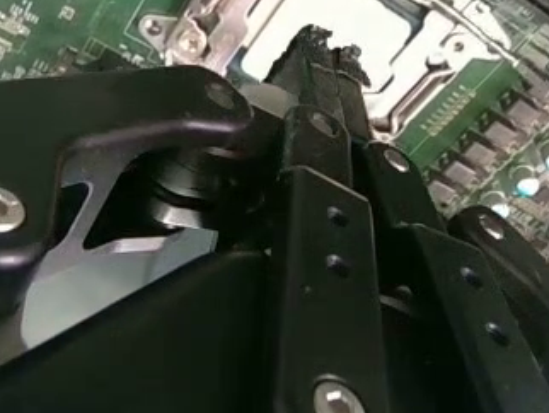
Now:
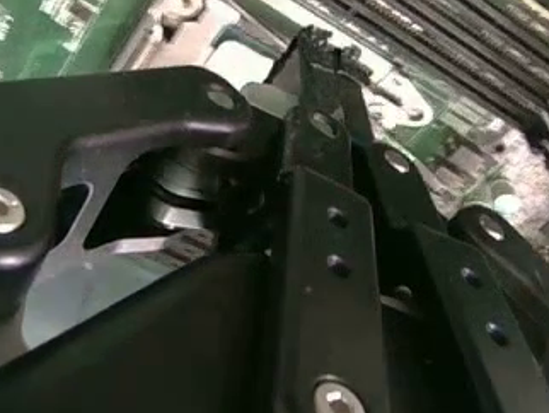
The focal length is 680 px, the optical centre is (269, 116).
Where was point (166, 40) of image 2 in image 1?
out of view
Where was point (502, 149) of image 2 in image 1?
out of view
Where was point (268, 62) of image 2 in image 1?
out of view
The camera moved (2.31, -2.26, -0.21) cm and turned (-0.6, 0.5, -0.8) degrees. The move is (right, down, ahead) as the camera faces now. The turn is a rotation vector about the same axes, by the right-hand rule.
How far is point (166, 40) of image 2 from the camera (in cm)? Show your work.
Same point in image 1: out of view, so can't triangulate
Depth by eye ≈ 20.1 cm
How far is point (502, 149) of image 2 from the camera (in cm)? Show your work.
Same point in image 1: out of view, so can't triangulate
Depth by eye ≈ 22.4 cm
